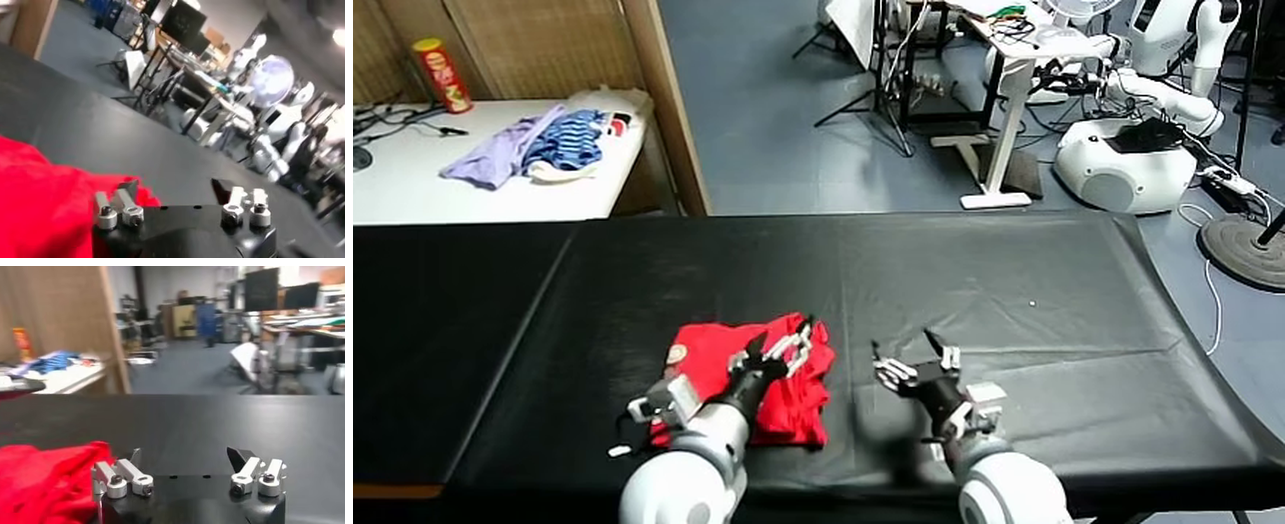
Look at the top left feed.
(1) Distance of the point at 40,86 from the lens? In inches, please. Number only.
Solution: 17.3
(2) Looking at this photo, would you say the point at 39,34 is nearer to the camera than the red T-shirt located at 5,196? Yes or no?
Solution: No.
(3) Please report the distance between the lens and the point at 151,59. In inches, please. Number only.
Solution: 124.6
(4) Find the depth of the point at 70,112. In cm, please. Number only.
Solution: 42.7
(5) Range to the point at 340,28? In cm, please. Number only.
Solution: 517.9
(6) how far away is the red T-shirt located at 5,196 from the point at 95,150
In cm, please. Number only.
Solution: 18.2
